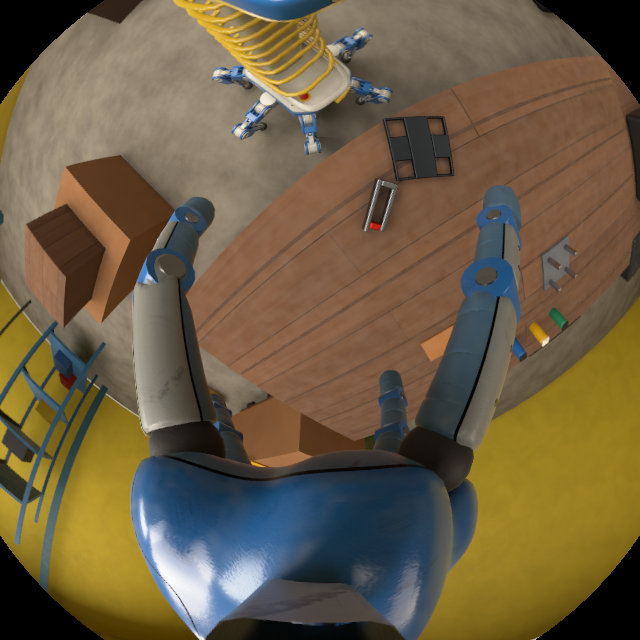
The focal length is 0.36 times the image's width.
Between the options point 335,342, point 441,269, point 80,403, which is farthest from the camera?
point 80,403

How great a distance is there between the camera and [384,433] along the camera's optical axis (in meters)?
0.119

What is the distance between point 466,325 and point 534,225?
0.750 meters

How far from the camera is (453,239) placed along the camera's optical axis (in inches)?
19.15

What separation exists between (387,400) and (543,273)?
82.0 centimetres

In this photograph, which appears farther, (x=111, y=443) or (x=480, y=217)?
(x=111, y=443)

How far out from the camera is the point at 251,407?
1984 millimetres

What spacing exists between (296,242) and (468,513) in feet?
1.734

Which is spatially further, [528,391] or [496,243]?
[528,391]

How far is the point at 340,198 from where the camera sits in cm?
44.3

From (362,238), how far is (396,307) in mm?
222

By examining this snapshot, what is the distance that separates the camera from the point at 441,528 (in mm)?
21

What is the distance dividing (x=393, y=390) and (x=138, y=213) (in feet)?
4.272

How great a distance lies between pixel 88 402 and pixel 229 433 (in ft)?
14.242

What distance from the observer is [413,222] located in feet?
1.541

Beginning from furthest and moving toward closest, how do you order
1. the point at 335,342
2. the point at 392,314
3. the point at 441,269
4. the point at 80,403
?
1. the point at 80,403
2. the point at 335,342
3. the point at 392,314
4. the point at 441,269

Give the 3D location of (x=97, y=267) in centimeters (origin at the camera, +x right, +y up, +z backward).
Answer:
(-113.0, 26.7, -77.3)

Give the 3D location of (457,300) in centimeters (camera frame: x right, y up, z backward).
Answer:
(40.3, 5.7, -59.8)

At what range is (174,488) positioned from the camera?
26 mm

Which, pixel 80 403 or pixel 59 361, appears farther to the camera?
pixel 80 403

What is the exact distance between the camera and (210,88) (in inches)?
26.06

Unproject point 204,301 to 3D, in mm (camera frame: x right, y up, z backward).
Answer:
(-327, 52, -603)

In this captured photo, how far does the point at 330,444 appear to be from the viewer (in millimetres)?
1584
